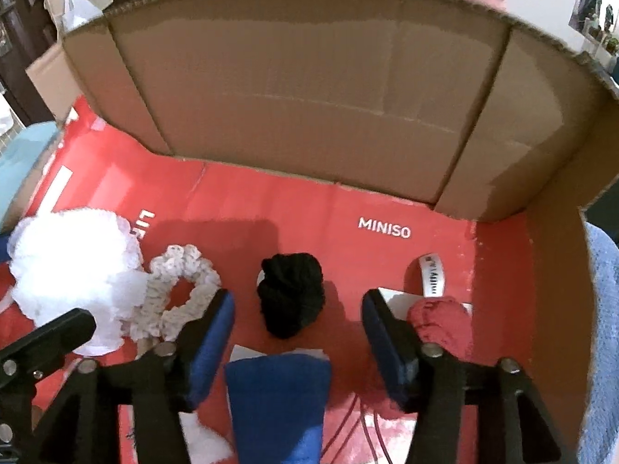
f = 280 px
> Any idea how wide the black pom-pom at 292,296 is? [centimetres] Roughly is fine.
Best guess: 3 cm.
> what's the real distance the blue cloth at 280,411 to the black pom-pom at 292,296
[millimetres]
My estimate is 61 mm.
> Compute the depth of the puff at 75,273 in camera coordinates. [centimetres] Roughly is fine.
Maybe 12 cm.
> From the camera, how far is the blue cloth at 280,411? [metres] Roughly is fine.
It's roughly 0.12 m from the lens.
